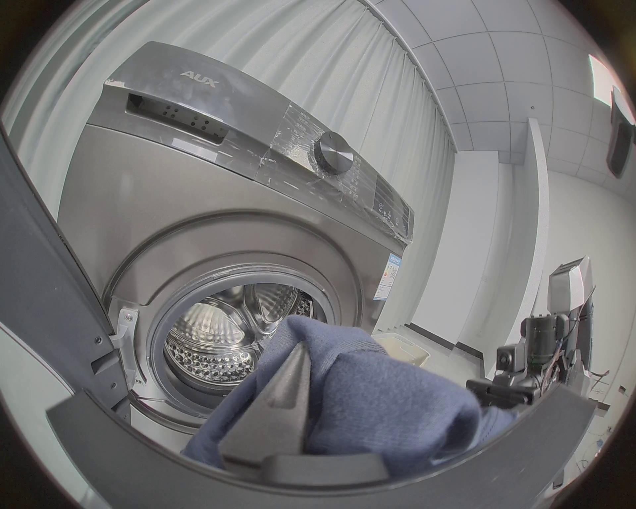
The estimated depth of the point at (233, 164) from the camera is 15.6 cm.
Of the point at (378, 147) and the point at (249, 156), the lower depth value goes to the point at (249, 156).
Of the point at (449, 195) and the point at (439, 183), the one with the larger depth is the point at (449, 195).
The direct distance between the point at (249, 156) and the point at (378, 147) works out to 117.5 cm.
